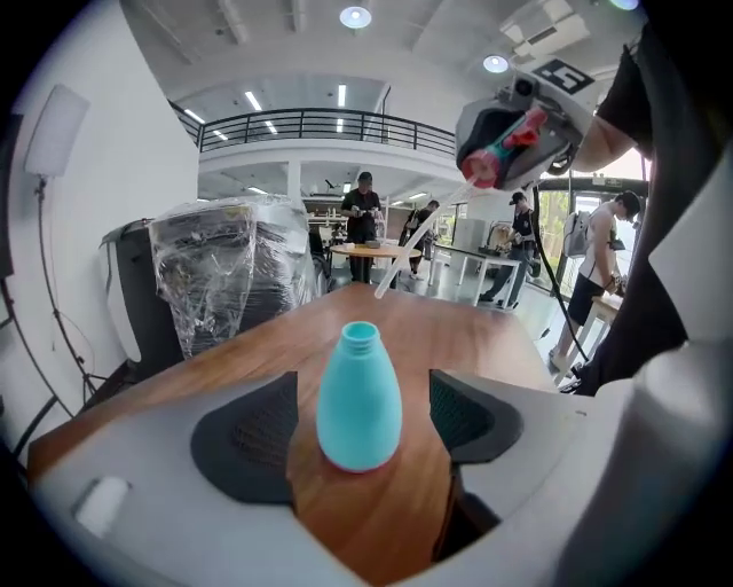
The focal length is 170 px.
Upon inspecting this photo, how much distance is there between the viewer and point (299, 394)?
0.202 metres

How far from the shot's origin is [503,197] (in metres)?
3.448

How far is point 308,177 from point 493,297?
15.086 feet

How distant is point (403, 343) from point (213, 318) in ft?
1.713

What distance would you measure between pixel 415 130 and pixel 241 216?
14.866ft

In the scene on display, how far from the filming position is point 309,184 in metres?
3.777

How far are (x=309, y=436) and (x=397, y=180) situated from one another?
4857 millimetres

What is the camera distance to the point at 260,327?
1.116 feet

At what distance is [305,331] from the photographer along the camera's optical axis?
345mm

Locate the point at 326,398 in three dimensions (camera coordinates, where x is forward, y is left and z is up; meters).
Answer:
(0.117, 0.030, -0.083)

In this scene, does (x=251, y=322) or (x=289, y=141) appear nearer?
(x=251, y=322)

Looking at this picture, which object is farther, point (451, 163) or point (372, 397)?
point (451, 163)

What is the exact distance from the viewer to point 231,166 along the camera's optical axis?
2690 mm

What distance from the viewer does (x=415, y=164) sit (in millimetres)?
3191

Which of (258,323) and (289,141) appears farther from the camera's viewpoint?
(289,141)

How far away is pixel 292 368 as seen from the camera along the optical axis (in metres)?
0.245

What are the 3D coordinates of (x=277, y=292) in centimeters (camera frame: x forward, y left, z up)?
(52.7, 28.7, -1.4)

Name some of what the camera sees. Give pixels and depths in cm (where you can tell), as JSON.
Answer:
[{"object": "bottle", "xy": [357, 397], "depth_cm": 10.9}, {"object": "clear dip tube", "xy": [407, 248]}]
